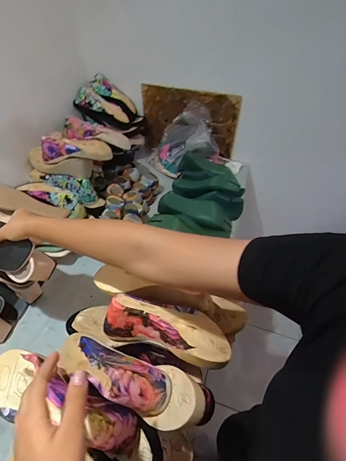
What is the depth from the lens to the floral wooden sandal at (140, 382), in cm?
40.8
